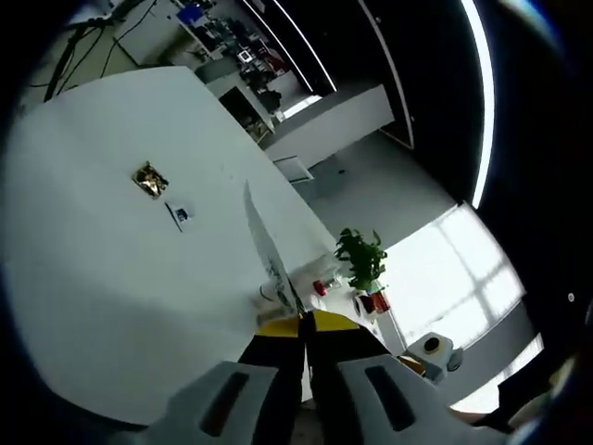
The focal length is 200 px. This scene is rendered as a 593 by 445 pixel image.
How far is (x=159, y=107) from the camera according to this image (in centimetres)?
35.2

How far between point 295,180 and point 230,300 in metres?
1.404

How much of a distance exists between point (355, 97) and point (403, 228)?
6.784 feet

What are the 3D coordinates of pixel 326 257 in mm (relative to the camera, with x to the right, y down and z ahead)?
(42, 58, 317)

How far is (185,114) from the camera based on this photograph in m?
0.470

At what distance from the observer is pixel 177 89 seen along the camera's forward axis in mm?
474

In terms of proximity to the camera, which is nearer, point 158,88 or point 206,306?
point 206,306

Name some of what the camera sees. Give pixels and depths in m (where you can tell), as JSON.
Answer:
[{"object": "potted plant", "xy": [362, 260], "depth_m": 1.033}, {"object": "white table", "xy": [102, 277]}]

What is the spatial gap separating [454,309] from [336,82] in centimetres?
541.8

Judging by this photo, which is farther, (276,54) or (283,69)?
(283,69)

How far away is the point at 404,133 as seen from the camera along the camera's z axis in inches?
126.22

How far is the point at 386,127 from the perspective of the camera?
11.642ft

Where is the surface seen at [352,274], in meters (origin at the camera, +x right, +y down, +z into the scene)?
(0.302, 0.312, 1.094)

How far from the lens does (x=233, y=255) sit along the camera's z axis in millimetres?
394

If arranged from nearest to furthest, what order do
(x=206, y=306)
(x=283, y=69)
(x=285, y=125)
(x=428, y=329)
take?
1. (x=206, y=306)
2. (x=428, y=329)
3. (x=285, y=125)
4. (x=283, y=69)

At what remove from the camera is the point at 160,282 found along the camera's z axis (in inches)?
8.07

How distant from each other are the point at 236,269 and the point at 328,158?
12.859ft

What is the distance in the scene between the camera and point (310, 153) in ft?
9.862
